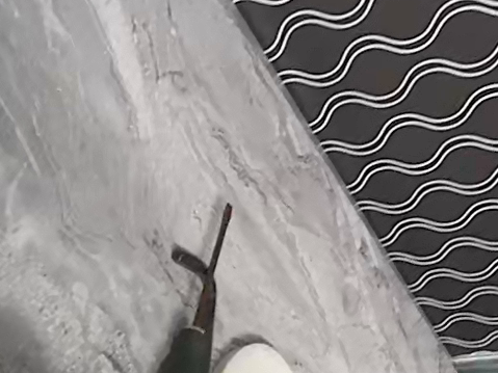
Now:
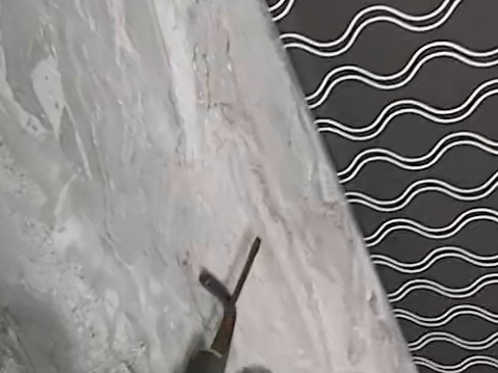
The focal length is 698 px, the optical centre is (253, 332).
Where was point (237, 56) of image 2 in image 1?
[181, 20]
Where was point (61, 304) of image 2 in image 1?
[26, 306]
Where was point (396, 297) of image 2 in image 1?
[388, 241]
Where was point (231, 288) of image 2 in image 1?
[207, 260]
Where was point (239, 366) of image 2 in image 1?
[227, 338]
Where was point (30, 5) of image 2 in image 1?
out of view
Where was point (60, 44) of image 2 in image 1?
out of view
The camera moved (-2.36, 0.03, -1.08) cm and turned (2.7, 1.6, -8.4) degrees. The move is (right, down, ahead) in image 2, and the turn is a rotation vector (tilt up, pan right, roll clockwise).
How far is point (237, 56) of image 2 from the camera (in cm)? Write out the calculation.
In image 1: (181, 20)
Lens distortion: small, but non-square pixels can throw off triangulation
Depth ≈ 50.3 cm
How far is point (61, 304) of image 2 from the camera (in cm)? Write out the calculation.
In image 1: (26, 306)
Lens distortion: small
Without the rotation = (26, 306) rotated by (-2.7, -1.6, 8.4) degrees = (9, 304)
Disparity in x = 9 - 61 = -52 px
Pixels from centre = 9 - 253 = -244 px
Depth = (focal length * move right - pixels from centre * move ahead) / disparity = (698 * (-2.36) - (-244) * (-1.08)) / (-52) = (-1647.28 - 263.52) / (-52) = -1910.8 / (-52) = 36.7 cm
